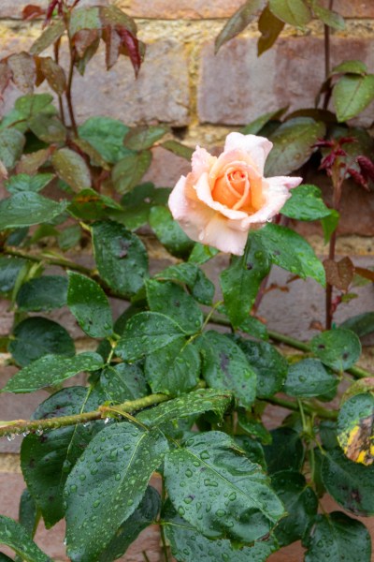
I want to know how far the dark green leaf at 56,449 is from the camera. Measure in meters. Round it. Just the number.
0.74

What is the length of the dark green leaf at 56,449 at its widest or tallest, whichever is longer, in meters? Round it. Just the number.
0.09

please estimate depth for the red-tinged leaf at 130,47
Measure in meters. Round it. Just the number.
0.90

